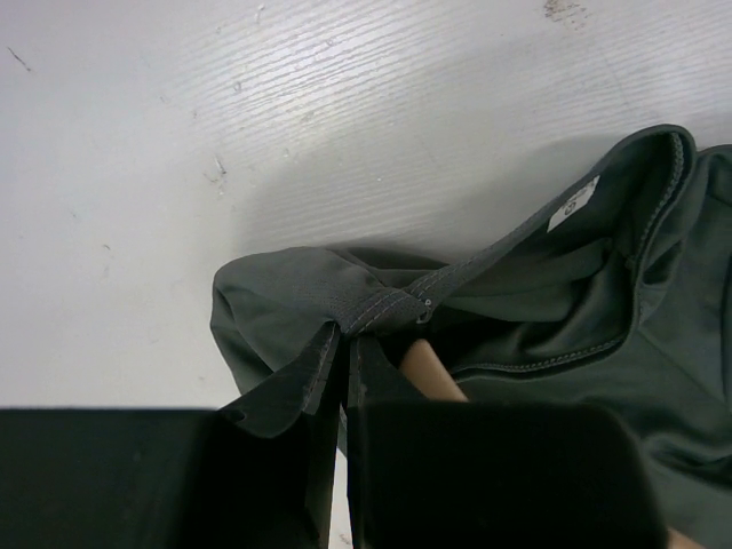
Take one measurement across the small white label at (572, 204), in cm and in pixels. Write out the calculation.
Real span ~ 2.7 cm
Edges: (548, 225), (596, 185)
Span in the image = sqrt((596 - 548)**2 + (225 - 185)**2) = 62 px
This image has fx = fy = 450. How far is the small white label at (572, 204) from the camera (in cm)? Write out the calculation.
Depth = focal length * real span / span in the image = 450 * 2.7 / 62 = 19.6 cm
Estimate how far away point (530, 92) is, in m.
0.223
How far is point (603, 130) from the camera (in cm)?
22.3
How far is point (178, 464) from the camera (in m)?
0.038
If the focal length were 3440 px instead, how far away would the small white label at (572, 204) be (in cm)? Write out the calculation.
Depth = focal length * real span / span in the image = 3440 * 2.7 / 62 = 149.8 cm
